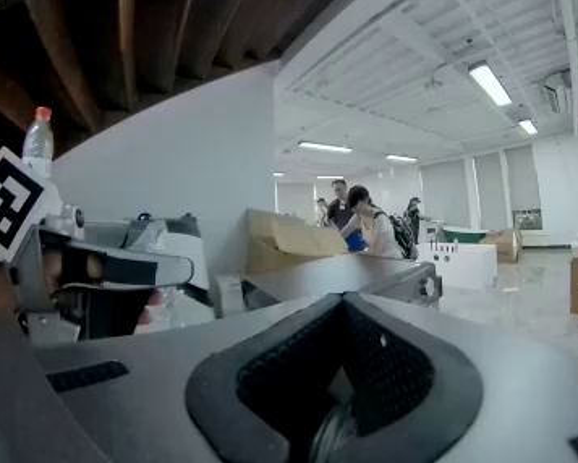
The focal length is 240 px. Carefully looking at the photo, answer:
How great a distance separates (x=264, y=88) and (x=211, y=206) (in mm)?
1097

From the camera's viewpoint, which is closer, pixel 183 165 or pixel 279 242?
pixel 279 242

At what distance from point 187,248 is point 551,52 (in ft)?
11.857

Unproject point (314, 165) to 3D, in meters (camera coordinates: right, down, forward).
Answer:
(0.527, -1.376, 5.025)

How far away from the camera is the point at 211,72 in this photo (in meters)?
1.560

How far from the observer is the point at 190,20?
36.91 inches

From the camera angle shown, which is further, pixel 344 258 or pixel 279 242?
pixel 279 242

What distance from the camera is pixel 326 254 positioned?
1.500 metres

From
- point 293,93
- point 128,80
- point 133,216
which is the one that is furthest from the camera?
point 293,93

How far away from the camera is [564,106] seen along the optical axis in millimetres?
1782

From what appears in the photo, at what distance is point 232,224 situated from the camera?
1.901m

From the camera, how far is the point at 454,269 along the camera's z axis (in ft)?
10.723

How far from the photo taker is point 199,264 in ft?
4.298

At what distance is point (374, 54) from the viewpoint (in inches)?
72.28

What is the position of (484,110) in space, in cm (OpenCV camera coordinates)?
(308.4, -181.7, 275.9)

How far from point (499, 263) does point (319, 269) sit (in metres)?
4.738

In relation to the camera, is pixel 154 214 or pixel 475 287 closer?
pixel 154 214

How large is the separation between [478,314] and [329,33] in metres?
3.219

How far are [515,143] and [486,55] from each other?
3.634 m

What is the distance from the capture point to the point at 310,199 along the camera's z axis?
215.67 inches

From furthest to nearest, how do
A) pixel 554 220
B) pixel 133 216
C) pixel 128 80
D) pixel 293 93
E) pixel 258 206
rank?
pixel 554 220 > pixel 293 93 > pixel 258 206 > pixel 133 216 > pixel 128 80

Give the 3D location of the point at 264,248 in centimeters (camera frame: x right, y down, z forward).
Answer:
(-14.6, 10.3, 151.8)

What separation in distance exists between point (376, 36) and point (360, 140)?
118.86 inches
